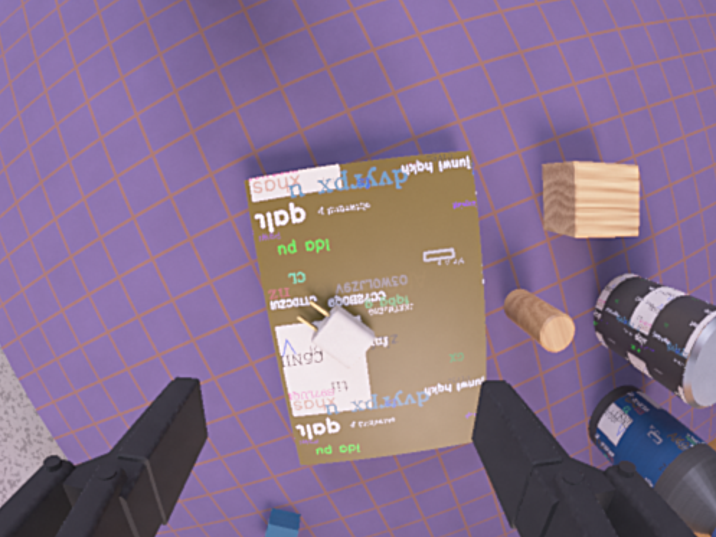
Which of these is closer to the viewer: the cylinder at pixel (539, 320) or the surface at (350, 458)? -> the cylinder at pixel (539, 320)
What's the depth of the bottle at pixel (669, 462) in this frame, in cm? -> approx. 22.1 cm
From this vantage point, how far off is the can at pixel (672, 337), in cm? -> approx. 21.0 cm
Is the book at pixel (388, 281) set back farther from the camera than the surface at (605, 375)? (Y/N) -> N
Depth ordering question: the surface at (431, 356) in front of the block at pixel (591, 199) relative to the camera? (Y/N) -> N
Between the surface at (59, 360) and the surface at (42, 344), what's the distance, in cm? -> approx. 2.3 cm
